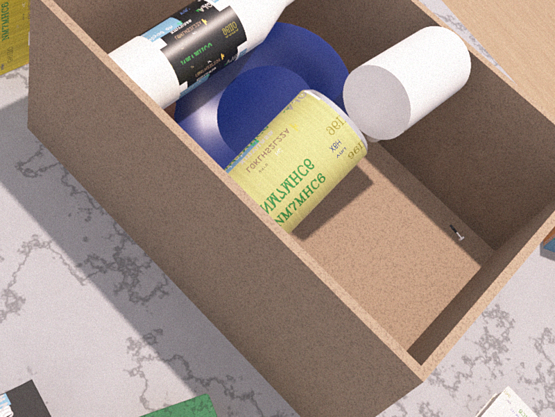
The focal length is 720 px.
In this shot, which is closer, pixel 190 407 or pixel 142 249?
pixel 190 407

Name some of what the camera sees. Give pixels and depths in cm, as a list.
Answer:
- can [299, 158]: 55.2 cm
- mug [406, 83]: 57.7 cm

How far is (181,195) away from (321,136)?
11.6 centimetres

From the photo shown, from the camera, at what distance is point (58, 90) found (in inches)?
23.52

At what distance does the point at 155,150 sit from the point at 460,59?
28.2 centimetres

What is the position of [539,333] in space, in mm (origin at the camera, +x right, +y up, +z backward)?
(265, -126, -730)

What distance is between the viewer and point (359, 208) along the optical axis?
743 mm

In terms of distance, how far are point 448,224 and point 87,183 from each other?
37.3 centimetres

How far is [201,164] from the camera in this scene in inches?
20.05

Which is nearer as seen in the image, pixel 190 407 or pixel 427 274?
pixel 190 407

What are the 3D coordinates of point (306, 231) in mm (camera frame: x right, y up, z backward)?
(28, -22, -708)

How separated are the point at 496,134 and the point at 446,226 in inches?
4.77

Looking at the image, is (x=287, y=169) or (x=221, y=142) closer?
(x=287, y=169)

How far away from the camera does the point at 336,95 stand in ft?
2.106

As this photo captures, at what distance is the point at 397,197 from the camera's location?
0.767m

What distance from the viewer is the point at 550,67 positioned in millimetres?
2134

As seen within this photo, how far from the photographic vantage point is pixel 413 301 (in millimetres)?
702

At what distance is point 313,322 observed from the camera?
20.41 inches
